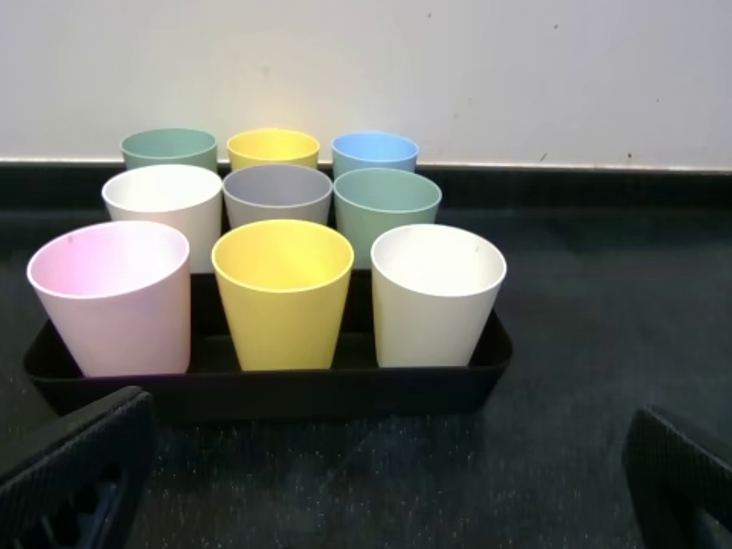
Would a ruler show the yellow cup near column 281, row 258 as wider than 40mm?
Yep.
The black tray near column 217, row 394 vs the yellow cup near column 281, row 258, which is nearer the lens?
The black tray.
